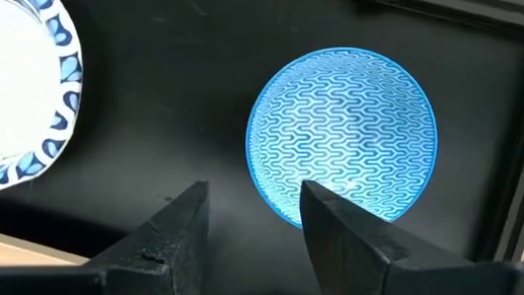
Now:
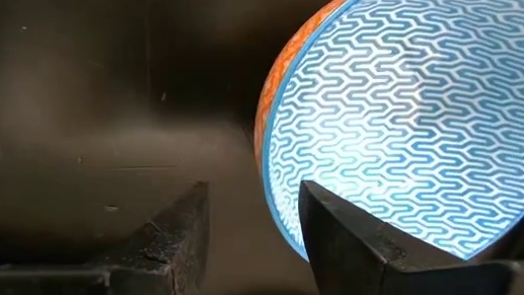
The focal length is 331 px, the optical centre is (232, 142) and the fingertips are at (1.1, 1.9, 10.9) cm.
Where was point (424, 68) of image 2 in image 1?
[362, 110]
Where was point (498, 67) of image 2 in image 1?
[398, 105]
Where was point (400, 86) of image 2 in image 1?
[349, 122]
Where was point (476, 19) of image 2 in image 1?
[374, 78]
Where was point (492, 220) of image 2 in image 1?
[403, 199]
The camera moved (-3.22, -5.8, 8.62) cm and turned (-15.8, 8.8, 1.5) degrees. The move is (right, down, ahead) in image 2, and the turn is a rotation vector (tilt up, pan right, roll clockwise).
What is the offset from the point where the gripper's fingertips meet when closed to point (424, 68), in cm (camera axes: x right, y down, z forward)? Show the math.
Same point in image 1: (362, 110)
Lens distortion: small
With the camera's turn undone = (362, 110) rotated by (15.8, -8.8, -1.5) degrees = (311, 14)
Parallax in x = 311 − 424 = -113 px
Pixels from centre = 311 − 232 = 79 px
Depth = (focal length × move right − pixels from centre × move ahead) / parallax = (331 × (-3.22) − 79 × 8.62) / (-113) = (-1065.82 − 680.98) / (-113) = -1746.8 / (-113) = 15.5 cm
Right of the camera = (x − centre x) × depth / focal length = (424 − 232) × 15.5 / 331 = 9.0 cm
Down from the camera = (y − centre y) × depth / focal length = (68 − 142) × 15.5 / 331 = -3.5 cm
Offset = (right, down, depth) − fingertips = (9.0, -3.5, 15.5) − (1.1, 1.9, 10.9) = (7.9, -5.4, 4.6) cm
Between the fingers? no
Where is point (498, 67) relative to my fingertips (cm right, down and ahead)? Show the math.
Same point in image 1: (398, 105)
Lens distortion: small
With the camera's turn undone = (398, 105) rotated by (15.8, -8.8, -1.5) degrees = (345, 9)
Parallax in x = 345 − 498 = -153 px
Pixels from centre = 345 − 232 = 113 px
Depth = (focal length × move right − pixels from centre × move ahead) / parallax = (331 × (-3.22) − 113 × 8.62) / (-153) = (-1065.82 − 974.06) / (-153) = -2039.88 / (-153) = 13.3 cm
Right of the camera ≈ 10.9 cm
Down from the camera ≈ -3.1 cm
Offset = (right, down, depth) − fingertips = (10.9, -3.1, 13.3) − (1.1, 1.9, 10.9) = (9.8, -5.0, 2.4) cm
Between the fingers? no
